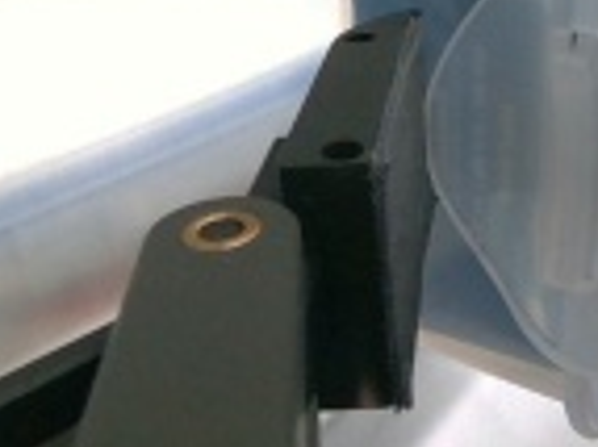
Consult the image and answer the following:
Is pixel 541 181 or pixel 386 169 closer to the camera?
pixel 386 169

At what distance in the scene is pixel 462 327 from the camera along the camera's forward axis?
147mm

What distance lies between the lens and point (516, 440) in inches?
18.77

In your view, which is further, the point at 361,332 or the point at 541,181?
the point at 541,181

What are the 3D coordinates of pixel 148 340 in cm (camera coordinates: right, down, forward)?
(-1.0, 0.8, 6.9)

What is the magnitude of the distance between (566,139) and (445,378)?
37.6 cm

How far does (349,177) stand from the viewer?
82mm

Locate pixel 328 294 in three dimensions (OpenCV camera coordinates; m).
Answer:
(0.003, 0.006, 0.087)

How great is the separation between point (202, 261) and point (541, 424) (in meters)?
0.45

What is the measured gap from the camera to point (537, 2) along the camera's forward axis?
0.391 ft

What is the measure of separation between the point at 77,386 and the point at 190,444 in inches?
0.91

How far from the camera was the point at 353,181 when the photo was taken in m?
0.08

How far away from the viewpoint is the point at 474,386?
48.8 cm

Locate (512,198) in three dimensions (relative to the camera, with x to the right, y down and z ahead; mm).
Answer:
(33, -4, 137)

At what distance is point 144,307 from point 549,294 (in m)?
0.08

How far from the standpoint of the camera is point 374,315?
0.284 feet

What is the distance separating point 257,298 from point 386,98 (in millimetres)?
31

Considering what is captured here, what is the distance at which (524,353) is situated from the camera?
5.57 inches

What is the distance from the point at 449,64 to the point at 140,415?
90mm

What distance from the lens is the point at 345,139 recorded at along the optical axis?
86 millimetres
